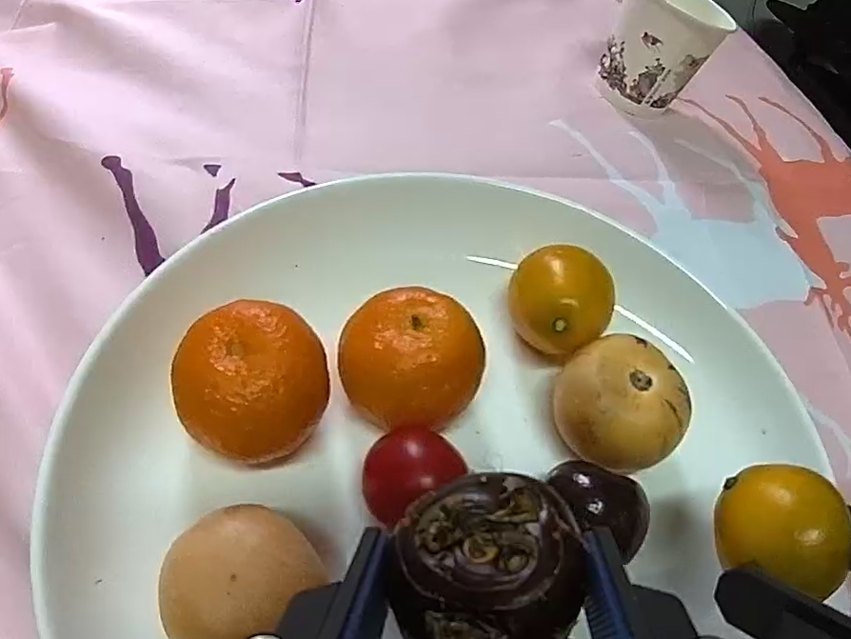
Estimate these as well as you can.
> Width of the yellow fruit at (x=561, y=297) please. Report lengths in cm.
3.8 centimetres
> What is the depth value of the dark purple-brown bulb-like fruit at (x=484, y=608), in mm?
100 millimetres
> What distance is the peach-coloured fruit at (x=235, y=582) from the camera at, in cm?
12.4 centimetres
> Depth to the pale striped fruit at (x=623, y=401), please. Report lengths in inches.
7.0 inches
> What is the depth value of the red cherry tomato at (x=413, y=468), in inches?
6.1 inches
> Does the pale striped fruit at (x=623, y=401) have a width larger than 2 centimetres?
yes
